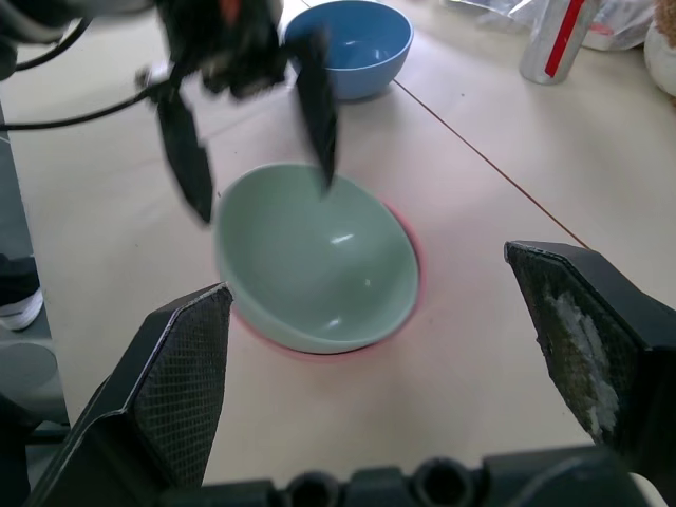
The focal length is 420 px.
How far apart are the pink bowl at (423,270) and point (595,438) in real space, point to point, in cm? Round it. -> 24 cm
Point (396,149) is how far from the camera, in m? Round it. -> 0.40 m
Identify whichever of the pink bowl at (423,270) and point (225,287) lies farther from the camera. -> The pink bowl at (423,270)
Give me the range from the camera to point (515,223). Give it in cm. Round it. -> 35 cm
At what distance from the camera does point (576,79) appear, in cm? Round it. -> 46 cm
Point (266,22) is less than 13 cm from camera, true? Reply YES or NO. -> NO
